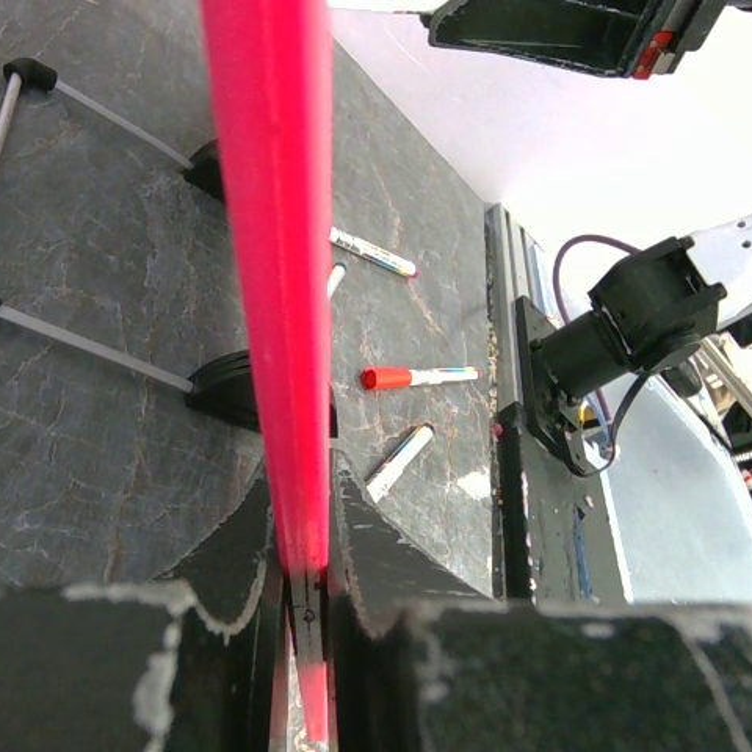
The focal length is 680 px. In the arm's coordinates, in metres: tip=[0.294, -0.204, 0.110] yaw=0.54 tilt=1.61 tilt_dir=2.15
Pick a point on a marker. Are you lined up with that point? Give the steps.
Marker: pixel (384, 478)
Spot straight below the gripper: (96, 617)
Gap right in the image ~ 0.133 m
Gap up in the image ~ 0.111 m
Image right, in the arm's axes = (cos(yaw), sin(yaw)) = (cos(0.54), sin(0.54)) = (0.858, 0.514)
Image up, in the arm's axes = (-sin(yaw), cos(yaw)) = (-0.514, 0.858)
Move = gap right * image right + gap up * image up = 0.133 * (0.858, 0.514) + 0.111 * (-0.514, 0.858) = (0.057, 0.164) m
Goal = tip + move = (0.294, -0.204) + (0.057, 0.164) = (0.351, -0.040) m
Distance to move = sqrt(0.057**2 + 0.164**2) = 0.174 m
Lined up (within 0.02 m)? 0.174 >= 0.02, so no
